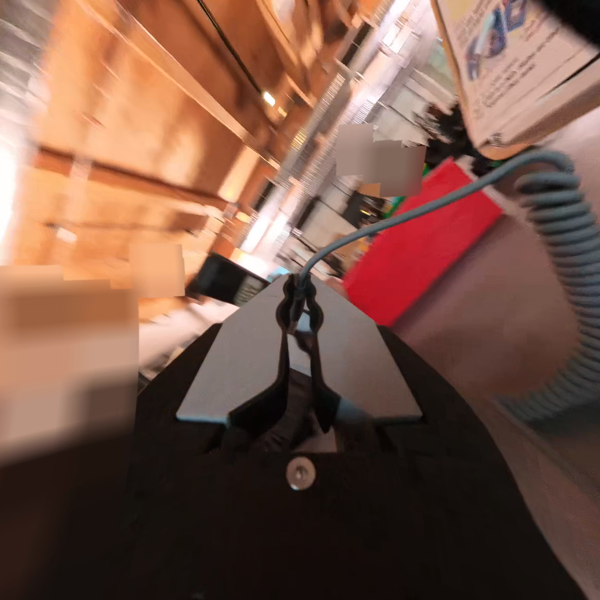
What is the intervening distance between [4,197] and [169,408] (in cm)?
223.3

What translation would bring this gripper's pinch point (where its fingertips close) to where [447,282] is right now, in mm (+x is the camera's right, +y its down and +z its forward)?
(207, -11, 200)

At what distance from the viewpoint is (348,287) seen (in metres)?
0.41

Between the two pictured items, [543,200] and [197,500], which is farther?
[543,200]

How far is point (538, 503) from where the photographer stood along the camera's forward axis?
4.44 inches

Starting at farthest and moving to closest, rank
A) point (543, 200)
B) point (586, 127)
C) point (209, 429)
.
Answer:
point (586, 127) > point (543, 200) > point (209, 429)

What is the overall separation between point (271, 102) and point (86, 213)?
3.07 m

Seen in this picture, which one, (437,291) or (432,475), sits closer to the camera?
(432,475)

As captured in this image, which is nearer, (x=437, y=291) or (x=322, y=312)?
(x=322, y=312)

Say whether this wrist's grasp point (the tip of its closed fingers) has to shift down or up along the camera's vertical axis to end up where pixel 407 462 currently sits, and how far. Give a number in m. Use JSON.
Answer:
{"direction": "down", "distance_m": 0.048}

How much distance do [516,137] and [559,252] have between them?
0.515 ft

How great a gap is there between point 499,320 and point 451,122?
3526 millimetres

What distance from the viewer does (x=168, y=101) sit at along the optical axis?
2.78 m

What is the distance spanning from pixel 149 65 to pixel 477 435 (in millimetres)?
3572

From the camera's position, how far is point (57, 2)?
3.756ft

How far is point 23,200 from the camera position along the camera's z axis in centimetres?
224.4

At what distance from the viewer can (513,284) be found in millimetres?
228

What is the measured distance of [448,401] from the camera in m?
0.07

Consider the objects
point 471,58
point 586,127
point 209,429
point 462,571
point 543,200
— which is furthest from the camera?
point 586,127

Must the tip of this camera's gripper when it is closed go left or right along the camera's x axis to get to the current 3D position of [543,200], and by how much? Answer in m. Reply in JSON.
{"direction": "right", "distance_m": 0.094}

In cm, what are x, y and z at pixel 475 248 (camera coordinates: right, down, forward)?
(24.0, -7.0, 34.4)

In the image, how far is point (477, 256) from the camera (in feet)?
1.07

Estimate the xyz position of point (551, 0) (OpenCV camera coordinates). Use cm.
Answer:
(15.4, -18.4, 15.5)

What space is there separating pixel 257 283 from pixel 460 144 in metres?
2.02

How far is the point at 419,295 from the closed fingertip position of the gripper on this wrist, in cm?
31.4

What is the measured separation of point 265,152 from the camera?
171.04 inches

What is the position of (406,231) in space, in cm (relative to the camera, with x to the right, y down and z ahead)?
(15.4, -10.0, 36.6)
